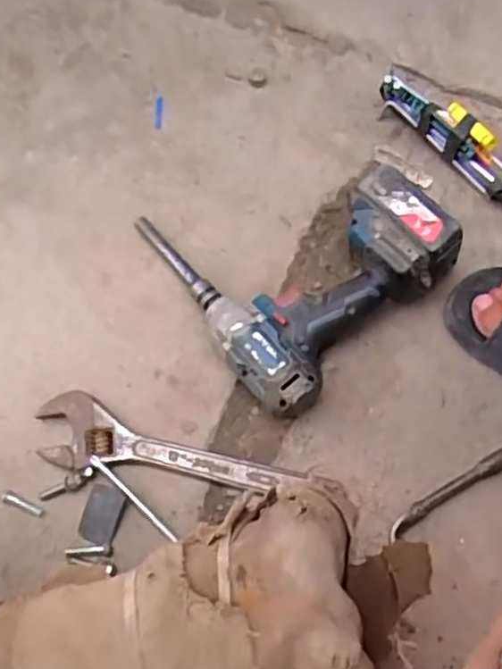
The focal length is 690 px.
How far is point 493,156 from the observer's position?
2.270 feet

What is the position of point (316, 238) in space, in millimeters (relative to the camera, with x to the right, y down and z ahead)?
(71, -102, 730)

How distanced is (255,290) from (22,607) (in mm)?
395

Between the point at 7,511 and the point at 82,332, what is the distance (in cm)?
17.9

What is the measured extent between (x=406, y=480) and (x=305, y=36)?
508mm

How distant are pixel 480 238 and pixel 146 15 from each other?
46.1 centimetres

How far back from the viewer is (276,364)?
0.61m

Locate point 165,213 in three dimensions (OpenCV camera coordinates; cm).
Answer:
(-8.6, -12.5, 72.6)

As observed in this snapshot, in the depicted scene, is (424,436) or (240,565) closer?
(240,565)

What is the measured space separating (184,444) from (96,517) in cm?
10.0

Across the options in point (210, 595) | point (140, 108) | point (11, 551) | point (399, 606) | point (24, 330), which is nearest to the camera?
point (210, 595)

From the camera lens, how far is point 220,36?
2.615 feet

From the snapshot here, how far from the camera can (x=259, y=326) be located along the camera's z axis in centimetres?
63.0

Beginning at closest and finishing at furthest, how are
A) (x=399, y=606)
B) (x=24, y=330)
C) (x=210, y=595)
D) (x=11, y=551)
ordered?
(x=210, y=595), (x=399, y=606), (x=11, y=551), (x=24, y=330)

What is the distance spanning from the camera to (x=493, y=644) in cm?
27.8

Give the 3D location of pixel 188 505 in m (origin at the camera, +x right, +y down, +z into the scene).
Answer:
(-0.056, 0.157, 0.631)

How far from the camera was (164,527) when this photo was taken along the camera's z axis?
0.62 metres

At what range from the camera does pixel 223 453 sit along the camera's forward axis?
64.7 cm

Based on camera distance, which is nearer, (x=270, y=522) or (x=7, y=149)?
(x=270, y=522)

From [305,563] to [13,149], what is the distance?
0.58 meters

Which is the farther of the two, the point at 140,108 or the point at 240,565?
the point at 140,108

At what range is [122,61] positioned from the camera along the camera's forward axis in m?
0.80

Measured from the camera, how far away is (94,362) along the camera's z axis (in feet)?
2.22
